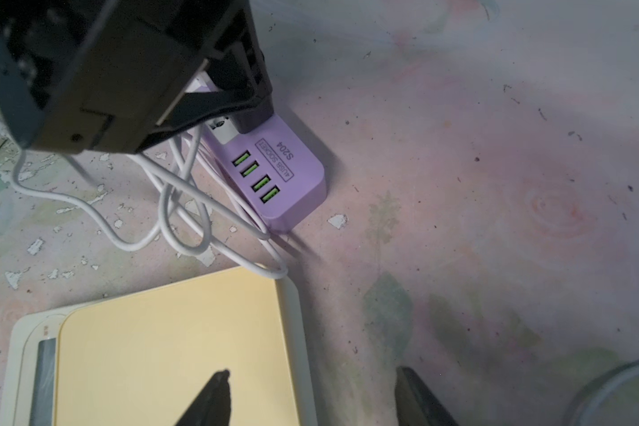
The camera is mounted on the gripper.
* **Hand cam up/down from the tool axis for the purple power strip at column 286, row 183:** Up.
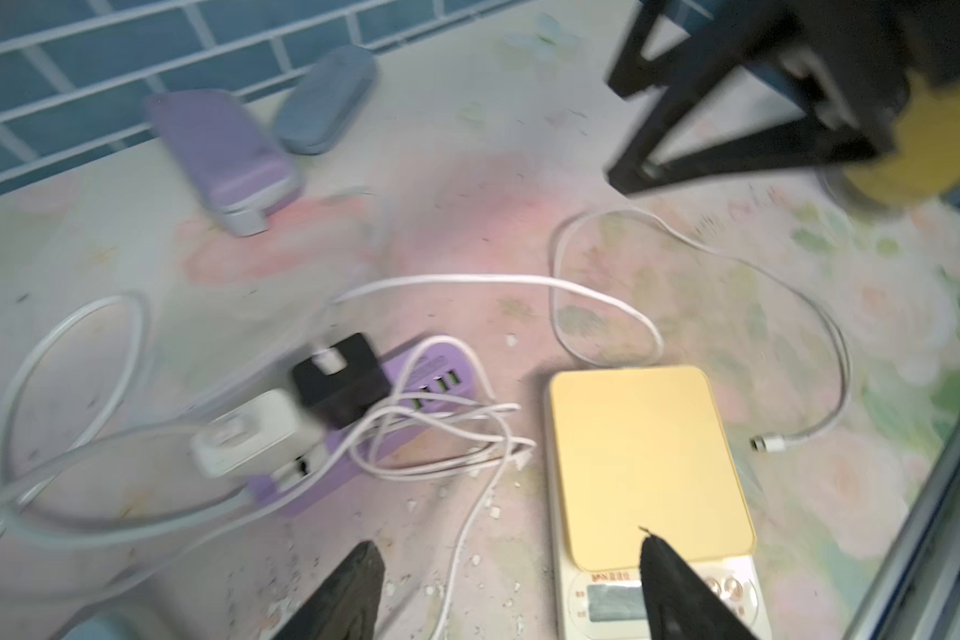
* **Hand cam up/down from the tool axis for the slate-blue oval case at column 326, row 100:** Up.
